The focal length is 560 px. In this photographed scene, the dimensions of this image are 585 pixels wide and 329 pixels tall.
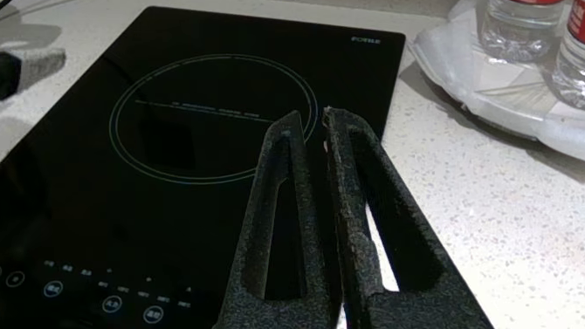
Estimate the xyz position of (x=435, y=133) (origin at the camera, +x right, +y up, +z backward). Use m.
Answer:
(0.124, 0.027, -0.493)

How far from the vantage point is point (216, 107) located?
1.700 feet

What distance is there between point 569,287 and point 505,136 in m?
0.151

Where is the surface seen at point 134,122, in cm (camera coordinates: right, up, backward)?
(-14.4, 3.8, -50.7)

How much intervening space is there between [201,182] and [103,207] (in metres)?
0.077

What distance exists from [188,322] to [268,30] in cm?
36.0

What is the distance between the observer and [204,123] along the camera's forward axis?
0.504 meters

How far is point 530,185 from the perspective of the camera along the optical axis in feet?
1.472

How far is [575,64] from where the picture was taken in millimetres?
455

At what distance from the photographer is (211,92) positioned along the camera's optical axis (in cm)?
53.7

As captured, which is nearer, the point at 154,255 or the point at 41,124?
the point at 154,255

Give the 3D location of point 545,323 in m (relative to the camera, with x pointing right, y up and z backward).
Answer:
(0.160, -0.101, -0.363)

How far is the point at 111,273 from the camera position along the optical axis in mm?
387

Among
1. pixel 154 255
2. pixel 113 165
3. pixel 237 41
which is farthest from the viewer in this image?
pixel 237 41

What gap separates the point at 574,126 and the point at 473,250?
13.1 centimetres

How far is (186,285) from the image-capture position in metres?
0.379

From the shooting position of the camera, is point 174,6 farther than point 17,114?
Yes

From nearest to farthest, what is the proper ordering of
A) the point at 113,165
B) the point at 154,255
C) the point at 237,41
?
the point at 154,255
the point at 113,165
the point at 237,41

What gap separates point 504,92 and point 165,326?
0.329 m

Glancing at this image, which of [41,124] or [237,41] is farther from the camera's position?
[237,41]

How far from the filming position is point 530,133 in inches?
17.98

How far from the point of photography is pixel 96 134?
496mm

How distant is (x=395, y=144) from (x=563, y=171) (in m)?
0.135
